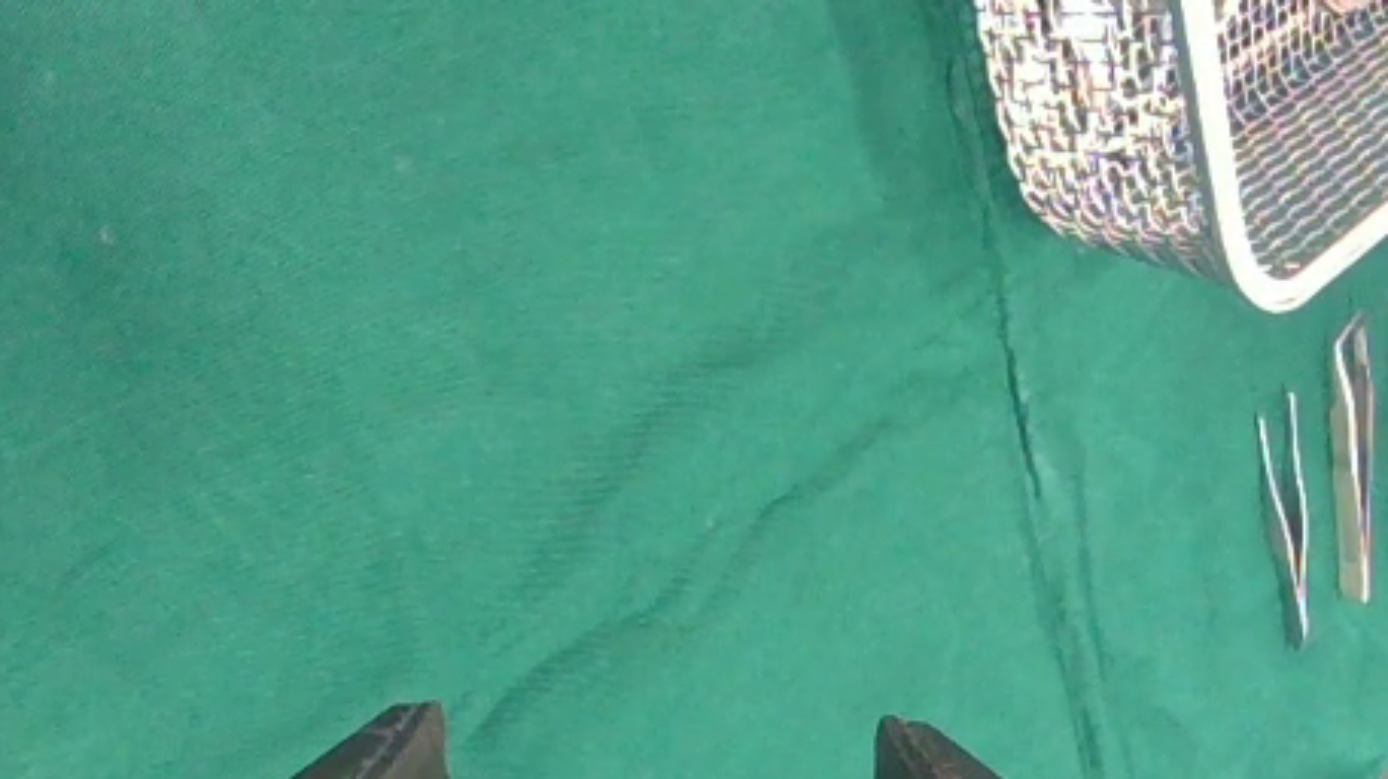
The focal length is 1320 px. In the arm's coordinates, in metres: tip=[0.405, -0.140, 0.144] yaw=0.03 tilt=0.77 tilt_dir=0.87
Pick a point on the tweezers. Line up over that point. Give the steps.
Tweezers: pixel (1352, 369)
Where the gripper would land: (308, 490)
Offset right in the picture: about 0.344 m
Offset up in the picture: about -0.009 m, after correcting for the viewing angle (in raw pixels, the point is above the landing spot)
Picture right, in the arm's axes = (cos(yaw), sin(yaw)) = (cos(0.03), sin(0.03)) = (1.000, 0.030)
Picture up, in the arm's axes = (-sin(yaw), cos(yaw)) = (-0.030, 1.000)
Move = offset right * picture right + offset up * picture up = 0.344 * (1.000, 0.030) + (-0.009) * (-0.030, 1.000) = (0.344, 0.001) m
Goal = tip + move = (0.405, -0.140) + (0.344, 0.001) = (0.749, -0.139) m
Length of the move = sqrt(0.344^2 + 0.001^2) = 0.344 m
Already lined up (within 0.02 m)? 0.344 >= 0.02, so no
